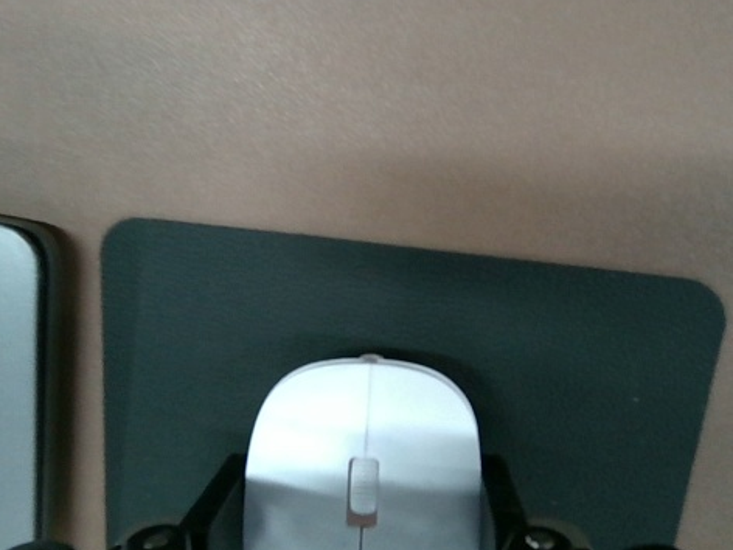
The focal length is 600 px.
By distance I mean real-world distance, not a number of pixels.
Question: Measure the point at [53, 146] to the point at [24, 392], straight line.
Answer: Close to 6.5 cm.

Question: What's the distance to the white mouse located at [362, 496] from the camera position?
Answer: 14.5 cm.

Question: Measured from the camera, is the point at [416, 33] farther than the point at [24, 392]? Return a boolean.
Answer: false

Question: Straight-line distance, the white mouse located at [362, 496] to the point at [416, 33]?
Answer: Around 11.2 cm, point to point.

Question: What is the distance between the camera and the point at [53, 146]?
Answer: Estimated at 16.1 cm.

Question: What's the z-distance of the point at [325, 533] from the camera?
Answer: 14.6 cm or so.

